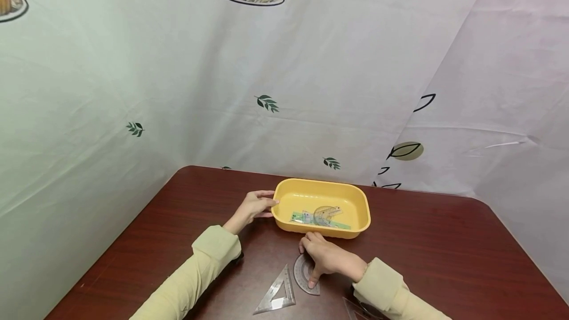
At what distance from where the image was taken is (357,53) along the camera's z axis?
1.380 ft

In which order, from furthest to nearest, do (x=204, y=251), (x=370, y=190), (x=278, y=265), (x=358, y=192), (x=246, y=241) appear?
(x=370, y=190) → (x=358, y=192) → (x=246, y=241) → (x=278, y=265) → (x=204, y=251)

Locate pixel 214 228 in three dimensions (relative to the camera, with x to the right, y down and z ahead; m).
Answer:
(-0.146, 0.148, 0.403)

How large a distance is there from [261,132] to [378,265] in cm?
43.6

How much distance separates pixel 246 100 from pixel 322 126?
0.690 feet

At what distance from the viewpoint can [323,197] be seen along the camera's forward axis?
0.598 metres

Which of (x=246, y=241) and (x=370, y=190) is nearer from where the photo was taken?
(x=246, y=241)

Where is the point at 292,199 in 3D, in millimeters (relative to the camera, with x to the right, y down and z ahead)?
(11, 123, 581)

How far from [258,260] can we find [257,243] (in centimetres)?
4.5

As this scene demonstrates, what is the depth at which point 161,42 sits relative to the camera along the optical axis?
427mm

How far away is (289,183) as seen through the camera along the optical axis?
1.943ft

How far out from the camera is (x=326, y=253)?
1.297 ft

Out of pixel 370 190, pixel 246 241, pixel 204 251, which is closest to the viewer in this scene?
pixel 204 251

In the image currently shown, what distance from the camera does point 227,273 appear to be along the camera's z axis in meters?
0.447

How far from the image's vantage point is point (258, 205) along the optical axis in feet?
1.539

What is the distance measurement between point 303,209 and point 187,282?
1.061 ft

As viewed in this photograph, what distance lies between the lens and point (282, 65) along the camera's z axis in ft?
1.490

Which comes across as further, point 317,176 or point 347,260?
point 317,176

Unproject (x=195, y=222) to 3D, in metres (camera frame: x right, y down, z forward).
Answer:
(-0.247, 0.183, 0.542)

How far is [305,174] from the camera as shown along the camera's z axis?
0.674 m

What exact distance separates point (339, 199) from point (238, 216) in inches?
11.79

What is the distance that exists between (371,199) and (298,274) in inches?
13.54
